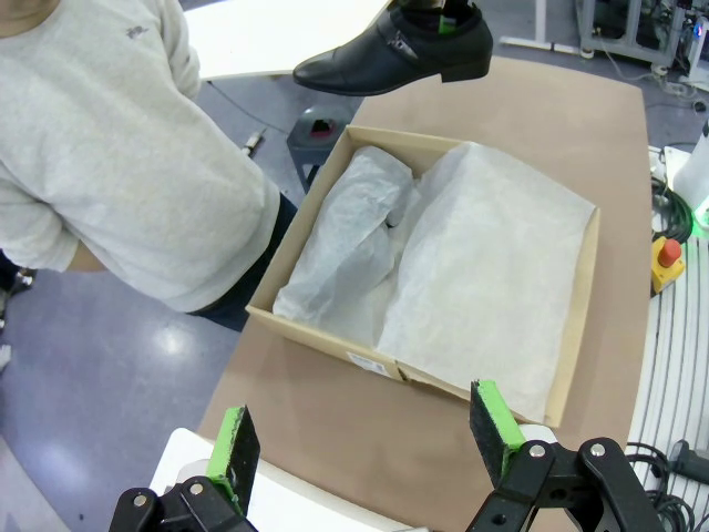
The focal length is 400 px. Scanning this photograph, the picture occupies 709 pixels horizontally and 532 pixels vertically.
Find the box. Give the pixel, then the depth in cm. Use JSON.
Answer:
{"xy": [322, 338], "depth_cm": 45.7}

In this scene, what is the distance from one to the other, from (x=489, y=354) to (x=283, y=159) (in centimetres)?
188.0

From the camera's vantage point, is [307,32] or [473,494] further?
[307,32]

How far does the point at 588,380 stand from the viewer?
0.470m

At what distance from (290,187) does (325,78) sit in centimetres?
154.3

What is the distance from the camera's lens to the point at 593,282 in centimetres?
52.7

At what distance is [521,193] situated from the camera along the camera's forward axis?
53.5cm

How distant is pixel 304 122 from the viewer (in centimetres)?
155.5

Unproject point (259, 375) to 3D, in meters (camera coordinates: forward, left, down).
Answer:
(0.594, 0.147, 0.158)

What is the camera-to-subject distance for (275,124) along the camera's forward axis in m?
2.242

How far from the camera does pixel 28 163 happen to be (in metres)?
0.381

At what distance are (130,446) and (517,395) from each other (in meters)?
1.911

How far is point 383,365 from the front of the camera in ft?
1.541

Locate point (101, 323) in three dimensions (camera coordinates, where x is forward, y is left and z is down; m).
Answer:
(2.024, 1.492, 0.297)

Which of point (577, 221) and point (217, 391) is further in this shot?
point (217, 391)

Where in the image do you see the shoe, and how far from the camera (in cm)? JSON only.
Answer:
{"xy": [392, 55], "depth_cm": 44.8}

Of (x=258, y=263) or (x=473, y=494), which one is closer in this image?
(x=473, y=494)

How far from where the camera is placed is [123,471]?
1591 millimetres

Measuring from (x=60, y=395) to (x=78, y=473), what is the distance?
512mm
